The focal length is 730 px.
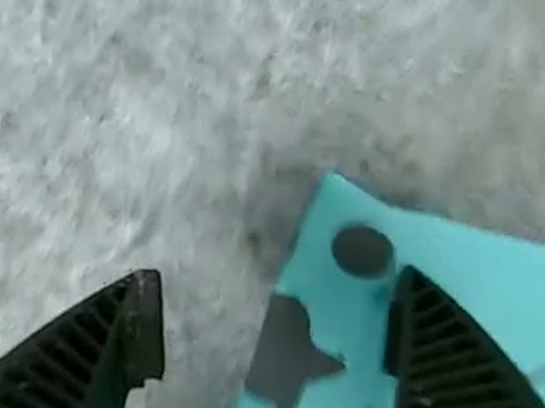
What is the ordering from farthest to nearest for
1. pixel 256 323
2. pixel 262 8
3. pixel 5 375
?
1. pixel 256 323
2. pixel 262 8
3. pixel 5 375

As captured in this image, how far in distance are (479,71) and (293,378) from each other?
63mm

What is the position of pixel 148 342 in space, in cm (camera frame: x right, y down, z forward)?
(-2.0, 2.3, 12.0)

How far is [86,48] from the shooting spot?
122 mm

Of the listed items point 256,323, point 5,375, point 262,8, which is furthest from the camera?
point 256,323

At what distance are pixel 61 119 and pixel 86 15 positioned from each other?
0.064ft

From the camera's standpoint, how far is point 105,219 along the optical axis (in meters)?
0.136

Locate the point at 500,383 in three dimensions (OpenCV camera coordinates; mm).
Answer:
(30, 23, 102)

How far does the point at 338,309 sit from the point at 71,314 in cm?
4.6

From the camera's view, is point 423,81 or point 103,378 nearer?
point 103,378

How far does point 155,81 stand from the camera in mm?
125

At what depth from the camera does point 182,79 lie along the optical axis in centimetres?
12.6

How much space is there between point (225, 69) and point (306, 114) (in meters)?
0.017

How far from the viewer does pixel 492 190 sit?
0.462ft

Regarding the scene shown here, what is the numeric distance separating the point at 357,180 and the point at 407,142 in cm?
1.1

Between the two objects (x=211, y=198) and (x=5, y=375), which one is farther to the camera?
(x=211, y=198)

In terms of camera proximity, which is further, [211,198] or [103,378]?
[211,198]

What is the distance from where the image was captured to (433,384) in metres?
0.101

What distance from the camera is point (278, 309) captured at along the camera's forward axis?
0.433ft

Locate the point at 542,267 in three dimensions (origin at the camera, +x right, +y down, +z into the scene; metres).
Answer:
(0.045, 0.011, 0.130)

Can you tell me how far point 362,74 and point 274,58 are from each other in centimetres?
1.6

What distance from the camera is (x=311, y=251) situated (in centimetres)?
13.0

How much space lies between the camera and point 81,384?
10.1cm
